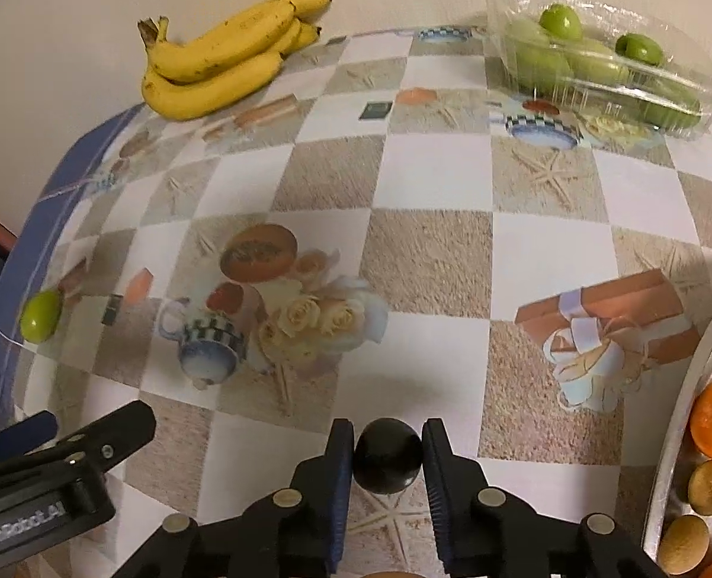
Q: Could you work out the distance between pixel (588, 265) and pixel (425, 123) in meters? Answer in JSON.
A: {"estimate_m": 0.139}
Q: From the camera's point of view, is the small round black fruit near (388, 463) more than 0.082m away? Answer in JSON.
A: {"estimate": true}
Q: How far away does pixel (285, 172) sit from the point where this was shot in meters? Answer in JSON.
A: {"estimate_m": 0.237}
Q: How far away from the viewer does pixel (425, 123) sit in meters? Answer in JSON.
A: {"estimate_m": 0.225}
Q: I want to know how far pixel (281, 87) is from the camera. Answer in meters. Answer in JSON.
A: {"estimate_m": 0.305}
Q: Next, the distance between the small round black fruit near (388, 463) and pixel (163, 89). Answer in meters. Answer in JSON.
A: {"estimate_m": 0.407}
